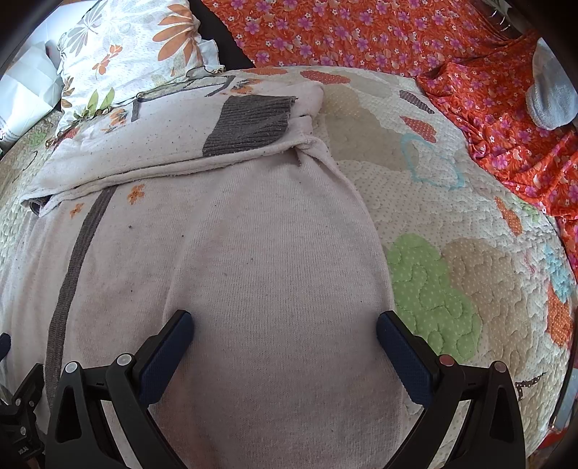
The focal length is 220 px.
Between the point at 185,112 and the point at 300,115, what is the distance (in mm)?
118

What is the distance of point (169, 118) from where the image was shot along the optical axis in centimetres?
17.9

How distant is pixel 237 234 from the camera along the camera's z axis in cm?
12.8

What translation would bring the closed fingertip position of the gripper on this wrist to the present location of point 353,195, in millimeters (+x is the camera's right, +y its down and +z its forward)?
(44, -72, 11)

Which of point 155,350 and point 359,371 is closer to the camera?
point 155,350

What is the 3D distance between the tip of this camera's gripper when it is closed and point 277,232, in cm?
4.6

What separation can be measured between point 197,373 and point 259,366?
0.031 meters

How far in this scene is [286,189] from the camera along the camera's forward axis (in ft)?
0.490

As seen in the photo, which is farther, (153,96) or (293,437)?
(153,96)

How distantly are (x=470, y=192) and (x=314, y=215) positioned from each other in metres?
0.195

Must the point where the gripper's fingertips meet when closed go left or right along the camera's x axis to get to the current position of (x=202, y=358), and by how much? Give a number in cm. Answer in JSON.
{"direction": "left", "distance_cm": 4.1}

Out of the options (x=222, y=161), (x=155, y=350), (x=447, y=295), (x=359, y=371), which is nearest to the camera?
(x=155, y=350)

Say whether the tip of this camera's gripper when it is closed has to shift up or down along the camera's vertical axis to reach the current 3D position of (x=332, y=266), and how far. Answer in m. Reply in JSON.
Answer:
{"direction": "up", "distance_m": 0.026}

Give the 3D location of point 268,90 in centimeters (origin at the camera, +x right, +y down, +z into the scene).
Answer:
(-2.2, -20.6, 23.5)

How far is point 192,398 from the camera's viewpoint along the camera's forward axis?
0.081m

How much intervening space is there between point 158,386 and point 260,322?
0.057 m

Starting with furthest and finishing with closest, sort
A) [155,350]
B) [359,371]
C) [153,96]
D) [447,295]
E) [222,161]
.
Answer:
[153,96], [222,161], [447,295], [359,371], [155,350]

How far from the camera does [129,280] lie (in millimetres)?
106

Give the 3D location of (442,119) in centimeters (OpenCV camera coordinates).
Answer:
(27.0, -22.2, 26.2)

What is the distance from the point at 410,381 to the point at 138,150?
24.1 centimetres

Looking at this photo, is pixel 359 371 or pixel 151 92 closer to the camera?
pixel 359 371

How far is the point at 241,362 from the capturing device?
93 mm

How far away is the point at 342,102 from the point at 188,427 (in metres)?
0.346

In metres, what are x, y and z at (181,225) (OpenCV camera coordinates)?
(-0.065, -0.014, 0.128)

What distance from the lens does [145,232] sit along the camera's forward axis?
12.3cm

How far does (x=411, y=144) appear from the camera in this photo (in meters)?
0.210

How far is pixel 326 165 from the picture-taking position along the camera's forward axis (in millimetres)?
149
